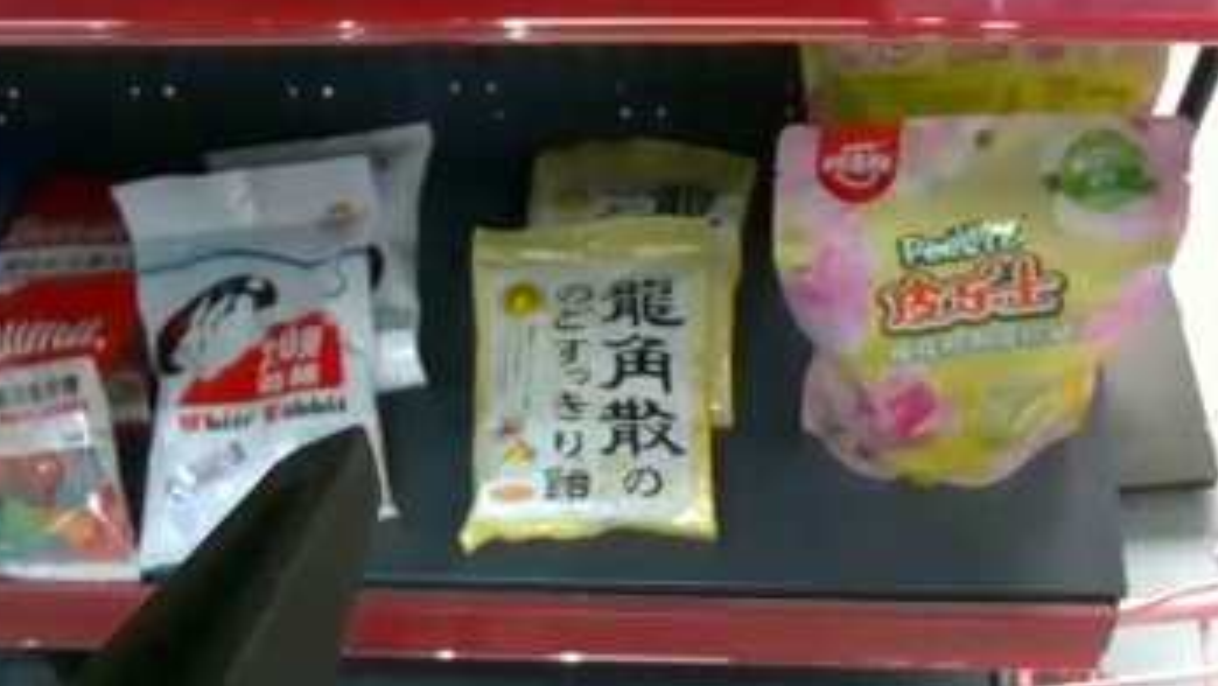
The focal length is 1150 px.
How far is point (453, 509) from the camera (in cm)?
60.2
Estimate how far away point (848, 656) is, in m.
0.609
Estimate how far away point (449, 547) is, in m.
0.593
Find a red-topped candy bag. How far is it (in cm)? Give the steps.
Location: (22, 505)
Edge pixels: (21, 288), (21, 575)
Size in pixels = 575 - 288 = 287 px
Real size ≈ 16.0 cm
Depth = focal length * real size / size in pixels = 1150 * 16.0 / 287 = 64.1 cm
